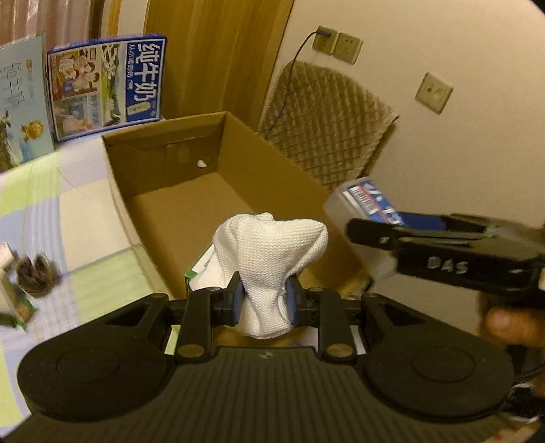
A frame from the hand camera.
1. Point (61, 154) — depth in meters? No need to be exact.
about 0.42 m
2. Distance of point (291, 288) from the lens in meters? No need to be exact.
about 0.12 m
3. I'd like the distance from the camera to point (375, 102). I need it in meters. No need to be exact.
about 0.59 m
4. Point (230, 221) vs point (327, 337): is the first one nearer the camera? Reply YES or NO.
NO
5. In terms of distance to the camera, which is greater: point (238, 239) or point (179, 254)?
point (179, 254)
